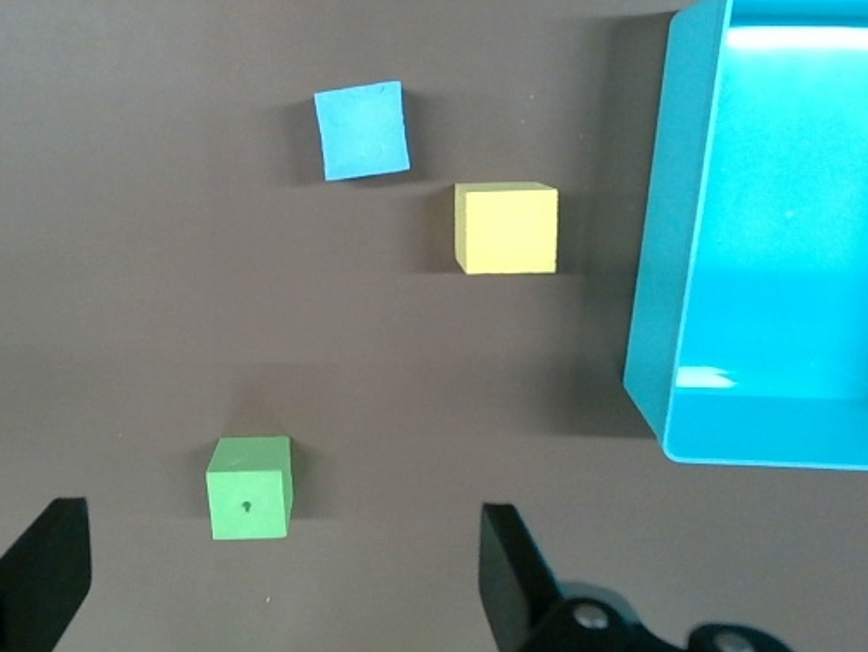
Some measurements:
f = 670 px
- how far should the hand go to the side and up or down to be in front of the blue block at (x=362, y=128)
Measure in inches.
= 1.3 right, then 4.9 up
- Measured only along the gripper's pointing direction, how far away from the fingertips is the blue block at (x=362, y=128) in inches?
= 12.3
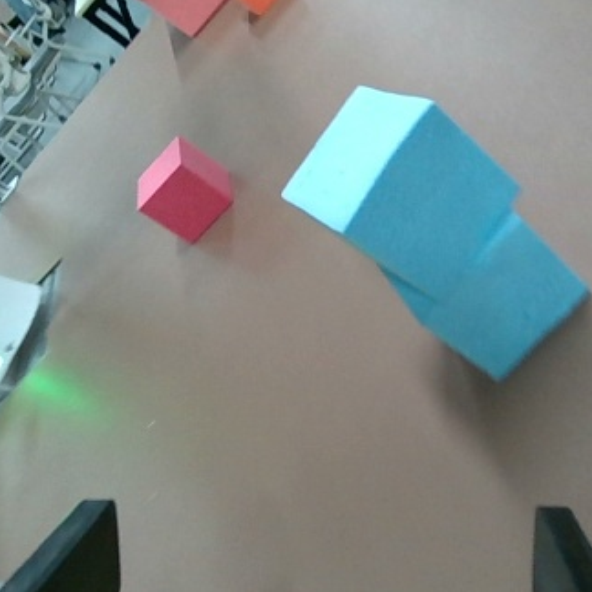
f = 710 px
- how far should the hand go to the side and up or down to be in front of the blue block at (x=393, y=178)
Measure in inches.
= 0.7 right, then 3.1 up
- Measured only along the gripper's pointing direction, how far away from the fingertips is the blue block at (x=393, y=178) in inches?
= 4.3
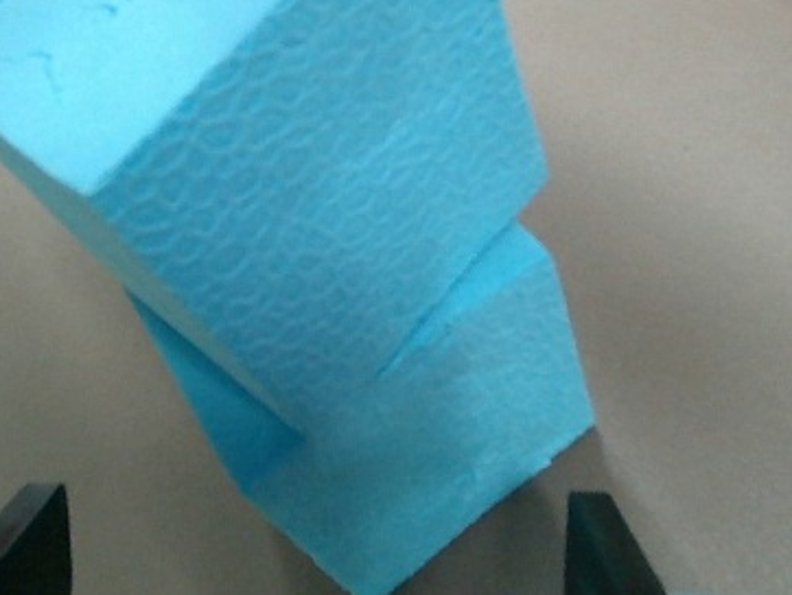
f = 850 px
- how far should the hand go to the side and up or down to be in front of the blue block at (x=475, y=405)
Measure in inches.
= 1.1 right, then 1.0 up
